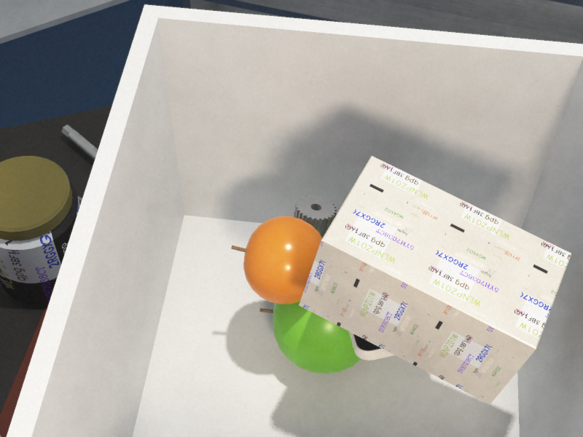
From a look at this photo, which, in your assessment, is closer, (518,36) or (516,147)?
(516,147)

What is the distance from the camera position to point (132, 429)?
66.5 cm

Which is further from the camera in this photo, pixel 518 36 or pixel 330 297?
pixel 518 36

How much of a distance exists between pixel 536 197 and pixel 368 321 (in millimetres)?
218

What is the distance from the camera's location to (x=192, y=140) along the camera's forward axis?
27.89 inches

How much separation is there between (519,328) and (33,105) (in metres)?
1.518

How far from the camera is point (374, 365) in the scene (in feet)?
2.315

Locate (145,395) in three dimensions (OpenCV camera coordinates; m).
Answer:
(-0.108, 0.131, 0.688)

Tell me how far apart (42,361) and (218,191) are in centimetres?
31.5

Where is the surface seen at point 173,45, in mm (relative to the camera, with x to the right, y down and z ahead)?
(-80, -117, 632)

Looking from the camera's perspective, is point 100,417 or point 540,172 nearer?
point 100,417

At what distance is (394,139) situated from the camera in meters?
0.681

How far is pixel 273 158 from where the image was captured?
28.12 inches

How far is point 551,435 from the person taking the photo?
0.579 meters

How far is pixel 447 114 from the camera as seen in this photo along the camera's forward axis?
25.74 inches

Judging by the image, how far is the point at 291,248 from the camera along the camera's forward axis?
0.607 meters

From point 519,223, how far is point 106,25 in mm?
1438
